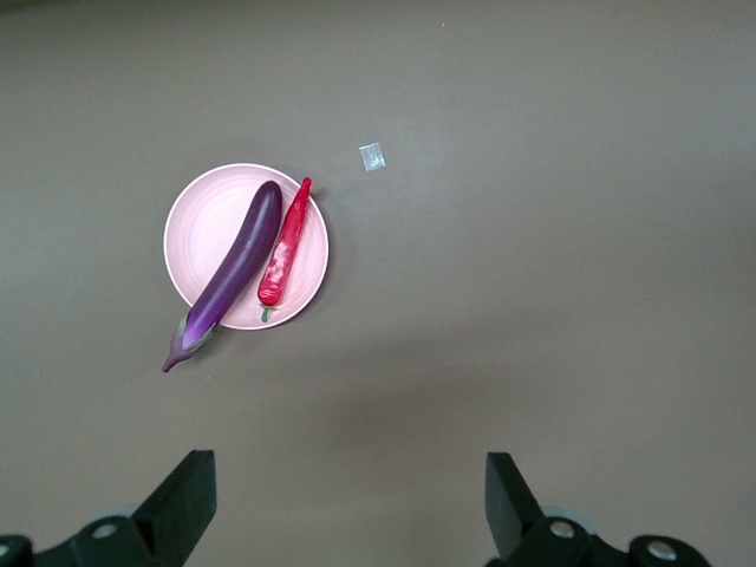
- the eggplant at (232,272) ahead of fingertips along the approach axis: 36.7 cm.
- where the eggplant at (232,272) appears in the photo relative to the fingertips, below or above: Above.
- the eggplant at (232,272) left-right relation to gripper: Left.
